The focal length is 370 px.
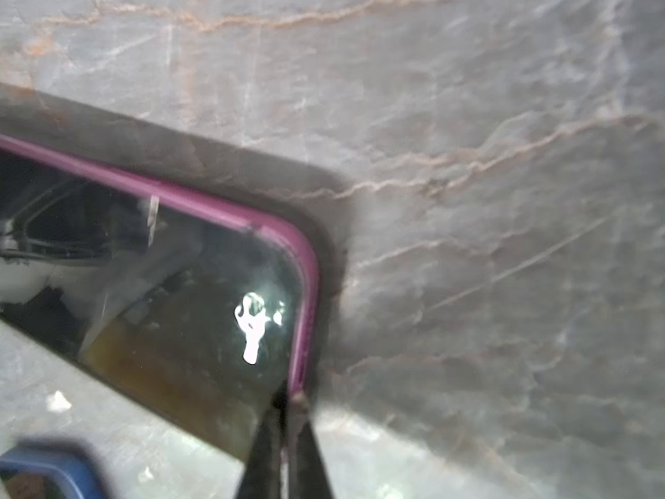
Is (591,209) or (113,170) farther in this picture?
(113,170)

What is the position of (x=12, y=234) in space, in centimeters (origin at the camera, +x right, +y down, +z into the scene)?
(-10.9, -0.5, 11.4)

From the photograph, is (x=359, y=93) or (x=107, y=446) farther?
(x=107, y=446)

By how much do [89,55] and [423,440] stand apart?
0.128 meters

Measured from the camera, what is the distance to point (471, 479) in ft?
0.335

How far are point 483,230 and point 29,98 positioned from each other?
13.1cm

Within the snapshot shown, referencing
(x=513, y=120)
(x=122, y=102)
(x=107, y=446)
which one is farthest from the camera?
(x=107, y=446)

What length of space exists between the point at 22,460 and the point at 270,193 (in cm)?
18.1

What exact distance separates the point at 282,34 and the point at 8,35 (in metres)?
0.090

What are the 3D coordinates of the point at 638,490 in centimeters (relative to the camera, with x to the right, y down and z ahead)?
(6.1, 4.6, 9.0)

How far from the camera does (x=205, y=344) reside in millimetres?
104

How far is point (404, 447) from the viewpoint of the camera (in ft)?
0.344

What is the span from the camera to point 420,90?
0.073 m

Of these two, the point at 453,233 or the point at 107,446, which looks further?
the point at 107,446

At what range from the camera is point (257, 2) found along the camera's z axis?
0.074 meters

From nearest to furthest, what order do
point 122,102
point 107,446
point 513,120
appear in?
1. point 513,120
2. point 122,102
3. point 107,446

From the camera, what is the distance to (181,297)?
0.101 meters

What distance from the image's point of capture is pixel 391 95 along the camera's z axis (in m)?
0.074

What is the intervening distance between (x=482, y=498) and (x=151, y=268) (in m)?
0.101

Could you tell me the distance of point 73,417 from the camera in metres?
0.154

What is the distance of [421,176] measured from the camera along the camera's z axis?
0.258ft

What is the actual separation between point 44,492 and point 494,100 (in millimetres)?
224

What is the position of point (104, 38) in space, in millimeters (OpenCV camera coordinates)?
(-59, -52, 87)
